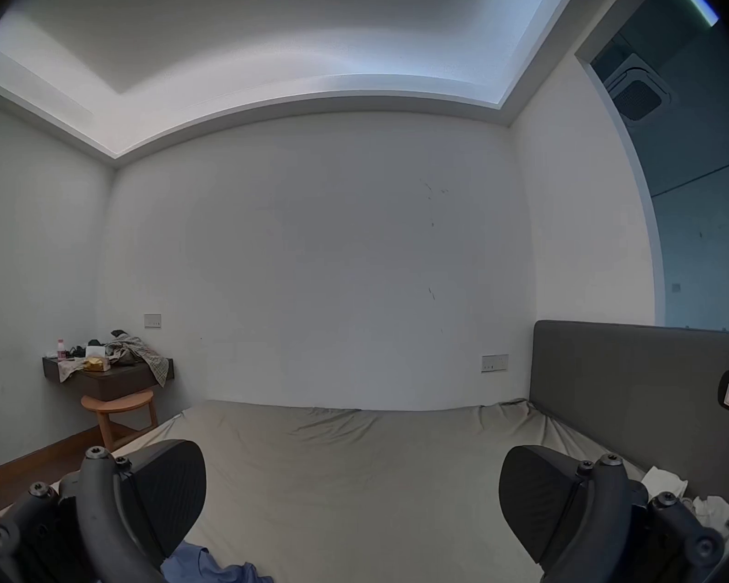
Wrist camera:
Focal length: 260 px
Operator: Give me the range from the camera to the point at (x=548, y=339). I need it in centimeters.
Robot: ~116.2 centimeters
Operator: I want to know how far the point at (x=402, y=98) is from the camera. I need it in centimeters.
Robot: ~136.5 centimeters
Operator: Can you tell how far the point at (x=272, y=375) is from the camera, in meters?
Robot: ~1.358 meters
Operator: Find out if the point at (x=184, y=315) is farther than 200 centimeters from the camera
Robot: no
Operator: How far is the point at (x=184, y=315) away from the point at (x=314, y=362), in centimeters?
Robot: ~90.2 centimeters
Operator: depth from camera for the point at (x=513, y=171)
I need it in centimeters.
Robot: ~144.3 centimeters
